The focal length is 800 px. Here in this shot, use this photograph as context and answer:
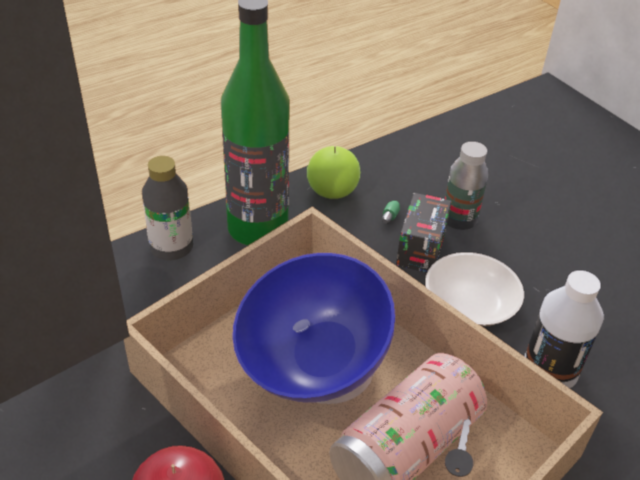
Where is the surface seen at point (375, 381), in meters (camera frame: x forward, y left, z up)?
(0.828, -0.058, -0.147)

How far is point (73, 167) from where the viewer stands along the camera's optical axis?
55.2 centimetres

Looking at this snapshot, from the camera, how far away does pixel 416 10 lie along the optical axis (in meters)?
2.90

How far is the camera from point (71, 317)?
0.63 m

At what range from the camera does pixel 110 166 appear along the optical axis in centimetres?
218.0

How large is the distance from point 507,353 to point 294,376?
8.26 inches

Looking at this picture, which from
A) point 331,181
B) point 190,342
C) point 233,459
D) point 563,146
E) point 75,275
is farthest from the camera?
point 563,146

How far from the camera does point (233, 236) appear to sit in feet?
3.20

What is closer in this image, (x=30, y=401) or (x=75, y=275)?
(x=75, y=275)

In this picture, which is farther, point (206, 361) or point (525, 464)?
point (206, 361)

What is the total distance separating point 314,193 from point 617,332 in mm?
409

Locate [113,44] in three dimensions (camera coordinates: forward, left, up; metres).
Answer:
(2.645, 0.686, 0.649)

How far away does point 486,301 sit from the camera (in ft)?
3.00

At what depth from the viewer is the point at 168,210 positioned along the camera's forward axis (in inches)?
35.22

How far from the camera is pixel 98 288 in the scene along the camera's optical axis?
63.5 centimetres

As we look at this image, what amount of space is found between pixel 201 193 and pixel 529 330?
4.458 feet

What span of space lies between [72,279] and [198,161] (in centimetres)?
162.5
